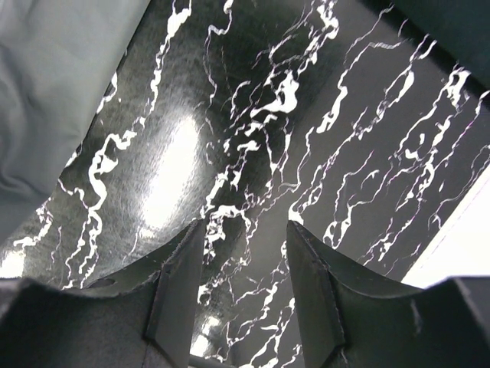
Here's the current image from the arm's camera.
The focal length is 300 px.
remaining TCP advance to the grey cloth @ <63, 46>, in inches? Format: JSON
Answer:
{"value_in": 7.7}
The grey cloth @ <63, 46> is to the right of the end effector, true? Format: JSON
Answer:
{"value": false}
